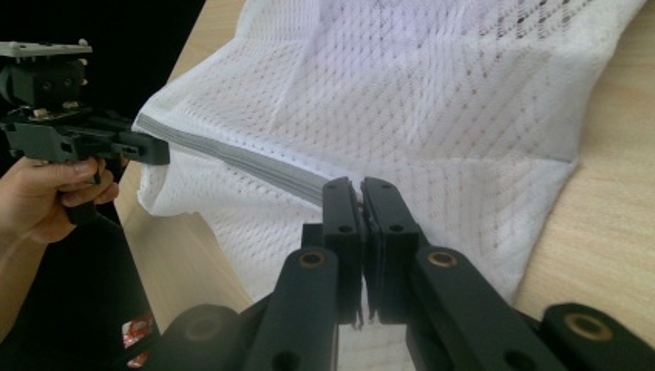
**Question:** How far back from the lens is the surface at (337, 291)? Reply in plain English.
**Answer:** I'd estimate 61 millimetres.

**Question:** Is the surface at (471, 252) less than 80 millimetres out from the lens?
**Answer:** no

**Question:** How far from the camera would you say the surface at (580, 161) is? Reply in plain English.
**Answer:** The depth is 113 millimetres.

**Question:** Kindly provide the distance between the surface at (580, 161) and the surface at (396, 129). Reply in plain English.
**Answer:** I get 73 millimetres.

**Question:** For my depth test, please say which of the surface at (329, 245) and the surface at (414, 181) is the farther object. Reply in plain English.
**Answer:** I'd go with the surface at (414, 181).

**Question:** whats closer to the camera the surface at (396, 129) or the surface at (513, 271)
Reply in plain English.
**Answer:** The surface at (513, 271) is closest.

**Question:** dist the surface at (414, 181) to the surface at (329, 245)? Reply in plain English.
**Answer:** Roughly 63 millimetres in a straight line.

